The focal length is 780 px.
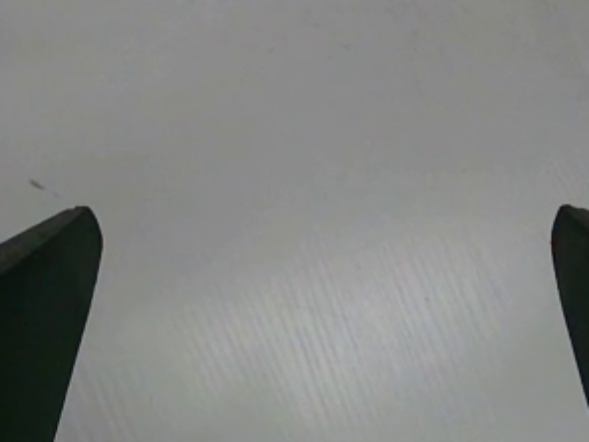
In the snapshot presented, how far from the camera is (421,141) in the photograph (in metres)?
0.409

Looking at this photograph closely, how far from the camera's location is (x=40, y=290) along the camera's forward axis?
0.410ft

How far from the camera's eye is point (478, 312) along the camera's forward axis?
39.4 centimetres

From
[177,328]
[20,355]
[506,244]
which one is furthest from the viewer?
[506,244]

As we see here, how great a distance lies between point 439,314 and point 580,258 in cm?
25.9

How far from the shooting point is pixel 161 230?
14.76 inches

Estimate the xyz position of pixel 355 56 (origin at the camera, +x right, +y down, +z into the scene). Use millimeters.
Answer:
(31, -87, 413)

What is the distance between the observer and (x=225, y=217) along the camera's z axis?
38.2 cm

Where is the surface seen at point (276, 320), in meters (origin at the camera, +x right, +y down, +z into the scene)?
(-0.010, 0.047, 0.376)

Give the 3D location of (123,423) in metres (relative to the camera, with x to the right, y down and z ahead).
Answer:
(-0.076, 0.088, 0.355)

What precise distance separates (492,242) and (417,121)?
0.243 feet

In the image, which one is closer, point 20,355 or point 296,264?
point 20,355

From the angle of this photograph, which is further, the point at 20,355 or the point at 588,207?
the point at 588,207

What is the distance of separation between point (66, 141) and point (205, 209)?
0.242ft

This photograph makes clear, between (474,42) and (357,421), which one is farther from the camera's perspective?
(474,42)

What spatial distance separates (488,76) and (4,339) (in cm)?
35.8

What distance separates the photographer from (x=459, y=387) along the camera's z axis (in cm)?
38.5

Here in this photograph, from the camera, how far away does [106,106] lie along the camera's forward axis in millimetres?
383

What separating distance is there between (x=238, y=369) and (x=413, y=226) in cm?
11.1

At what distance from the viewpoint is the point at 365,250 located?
0.391 m

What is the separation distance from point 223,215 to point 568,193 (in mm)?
186

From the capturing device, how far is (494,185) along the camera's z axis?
41.1 cm

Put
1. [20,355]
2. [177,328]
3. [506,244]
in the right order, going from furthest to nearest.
1. [506,244]
2. [177,328]
3. [20,355]
